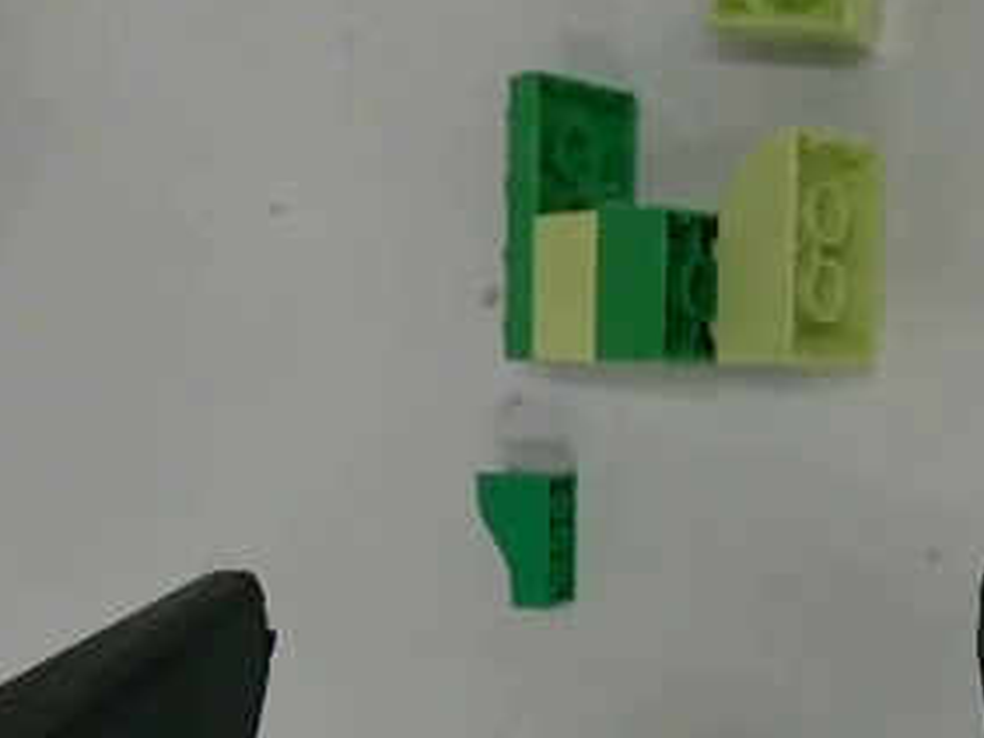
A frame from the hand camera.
<question>Let me know whether the dark green lego at pixel x=656, y=250 exceeds 5 cm in width.
A) No
B) Yes</question>
<answer>A)</answer>
<question>Tell me the distance from the camera to the dark green lego at pixel x=656, y=250.
A) 64 cm
B) 28 cm
C) 42 cm</question>
<answer>B)</answer>
